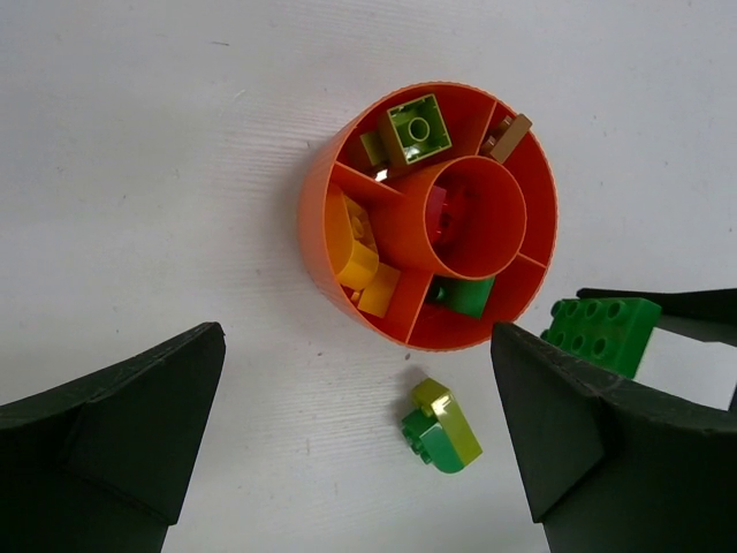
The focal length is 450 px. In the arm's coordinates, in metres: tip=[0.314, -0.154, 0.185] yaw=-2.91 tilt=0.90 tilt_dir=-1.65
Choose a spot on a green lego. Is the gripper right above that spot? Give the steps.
Green lego: at (412, 131)
Spot straight below the gripper: (273, 296)
Error right in the image ≈ 0.068 m
Error up in the image ≈ 0.098 m
Image right, in the arm's axes = (cos(yaw), sin(yaw)) = (cos(-2.91), sin(-2.91)) = (-0.973, -0.230)
Image up, in the arm's axes = (-sin(yaw), cos(yaw)) = (0.230, -0.973)
Move = error right × image right + error up × image up = 0.068 × (-0.973, -0.230) + 0.098 × (0.230, -0.973) = (-0.044, -0.111) m
Target = tip + move = (0.314, -0.154) + (-0.044, -0.111) = (0.270, -0.265) m
Length of the move = √((-0.044)² + (-0.111)²) = 0.119 m
Lined up (within 0.02 m)? 0.119 ≥ 0.02, so no
